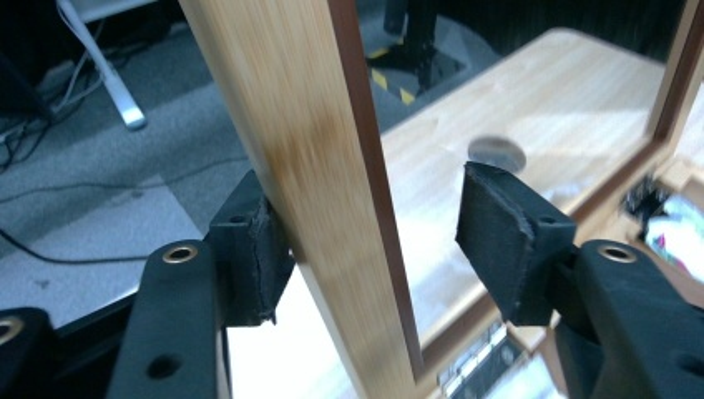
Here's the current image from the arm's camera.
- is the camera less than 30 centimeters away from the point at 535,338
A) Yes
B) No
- A) Yes
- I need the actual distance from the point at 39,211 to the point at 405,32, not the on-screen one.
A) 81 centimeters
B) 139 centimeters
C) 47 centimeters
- B) 139 centimeters
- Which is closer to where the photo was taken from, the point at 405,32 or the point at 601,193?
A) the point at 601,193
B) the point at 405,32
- A) the point at 601,193
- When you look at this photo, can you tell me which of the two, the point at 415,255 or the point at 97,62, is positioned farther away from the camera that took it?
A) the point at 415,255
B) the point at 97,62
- B) the point at 97,62
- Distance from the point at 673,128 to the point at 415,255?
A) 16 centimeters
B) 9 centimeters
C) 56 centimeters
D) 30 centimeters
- A) 16 centimeters
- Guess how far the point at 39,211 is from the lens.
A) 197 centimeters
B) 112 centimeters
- B) 112 centimeters
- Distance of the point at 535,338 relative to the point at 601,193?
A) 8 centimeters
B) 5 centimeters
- A) 8 centimeters
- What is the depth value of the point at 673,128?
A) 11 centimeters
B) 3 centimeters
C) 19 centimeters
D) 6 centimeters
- C) 19 centimeters
